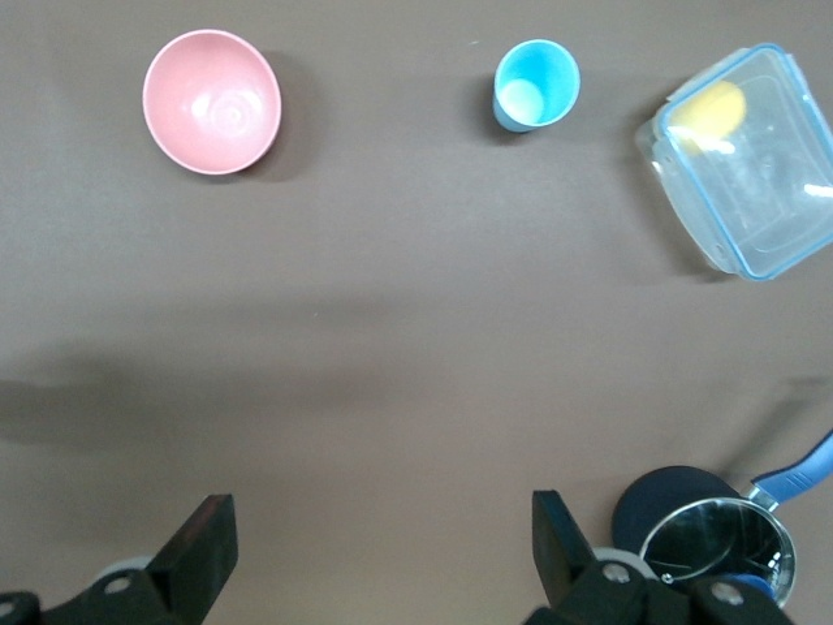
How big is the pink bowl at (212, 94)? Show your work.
Physical size ≈ 13.3 cm
Edges: (212, 30), (212, 173)
Size in pixels = 173 - 30 = 143 px
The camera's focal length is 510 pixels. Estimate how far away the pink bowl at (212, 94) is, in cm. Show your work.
Depth = focal length × physical size / size in pixels = 510 × 13.3 / 143 = 47.4 cm
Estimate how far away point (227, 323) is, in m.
0.571
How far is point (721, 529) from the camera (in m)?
0.551
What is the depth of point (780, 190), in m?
0.497
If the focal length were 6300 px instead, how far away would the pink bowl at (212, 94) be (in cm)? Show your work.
Depth = focal length × physical size / size in pixels = 6300 × 13.3 / 143 = 585.9 cm
